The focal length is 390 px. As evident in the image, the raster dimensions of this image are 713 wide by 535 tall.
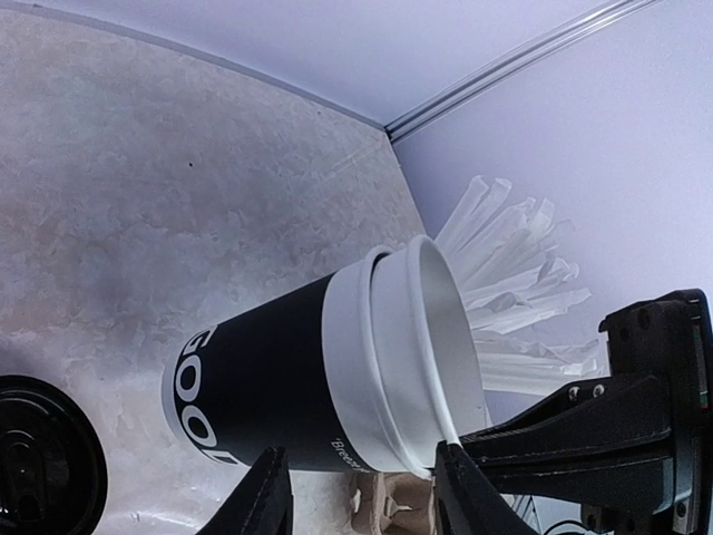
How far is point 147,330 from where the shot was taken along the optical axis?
0.237 m

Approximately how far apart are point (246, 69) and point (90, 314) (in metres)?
0.388

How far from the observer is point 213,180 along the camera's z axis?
333 millimetres

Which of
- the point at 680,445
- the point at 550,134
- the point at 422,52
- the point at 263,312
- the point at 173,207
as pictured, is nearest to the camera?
the point at 680,445

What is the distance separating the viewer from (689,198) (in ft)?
1.541

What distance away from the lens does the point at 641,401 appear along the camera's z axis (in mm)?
97

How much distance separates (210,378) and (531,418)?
124mm

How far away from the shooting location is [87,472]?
0.494 ft

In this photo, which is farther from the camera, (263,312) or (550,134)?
(550,134)

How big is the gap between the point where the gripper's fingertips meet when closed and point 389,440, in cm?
1.5

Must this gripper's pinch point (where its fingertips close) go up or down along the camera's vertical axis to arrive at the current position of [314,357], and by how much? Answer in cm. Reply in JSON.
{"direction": "up", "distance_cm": 2.4}

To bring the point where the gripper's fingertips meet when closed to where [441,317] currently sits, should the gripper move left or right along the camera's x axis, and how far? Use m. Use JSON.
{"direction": "right", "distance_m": 0.033}

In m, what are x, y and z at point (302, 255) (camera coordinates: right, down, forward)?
(-0.055, -0.012, 0.392)

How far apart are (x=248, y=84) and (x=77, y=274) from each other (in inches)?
12.32

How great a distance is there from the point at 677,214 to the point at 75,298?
0.754 meters

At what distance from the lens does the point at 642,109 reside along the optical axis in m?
0.502

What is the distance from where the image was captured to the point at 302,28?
43.2 centimetres

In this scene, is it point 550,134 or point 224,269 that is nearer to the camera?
point 224,269

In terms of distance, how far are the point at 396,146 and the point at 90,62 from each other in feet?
2.006

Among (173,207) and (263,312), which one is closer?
(263,312)

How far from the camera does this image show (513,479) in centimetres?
10.5

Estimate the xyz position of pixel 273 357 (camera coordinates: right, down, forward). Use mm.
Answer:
(-28, 29, 126)

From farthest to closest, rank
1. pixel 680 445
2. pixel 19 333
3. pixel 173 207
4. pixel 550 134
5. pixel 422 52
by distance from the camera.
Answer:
pixel 550 134
pixel 422 52
pixel 173 207
pixel 19 333
pixel 680 445

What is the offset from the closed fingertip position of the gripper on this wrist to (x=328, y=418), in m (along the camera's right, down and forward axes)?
(-0.010, -0.005, 0.019)

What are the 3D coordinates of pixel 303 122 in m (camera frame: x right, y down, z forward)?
(-0.071, -0.190, 0.487)

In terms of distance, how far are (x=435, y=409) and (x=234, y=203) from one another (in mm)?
296

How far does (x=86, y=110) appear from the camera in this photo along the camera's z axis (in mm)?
244
